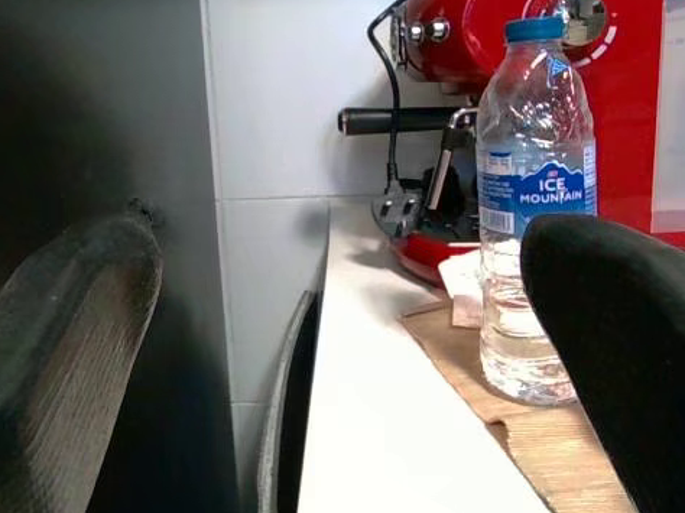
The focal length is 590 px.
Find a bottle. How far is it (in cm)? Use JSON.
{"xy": [533, 149], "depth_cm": 30.0}
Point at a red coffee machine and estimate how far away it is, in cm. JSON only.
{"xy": [640, 12], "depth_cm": 44.9}
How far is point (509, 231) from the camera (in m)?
0.311
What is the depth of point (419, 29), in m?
0.507
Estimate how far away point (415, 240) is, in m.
0.536
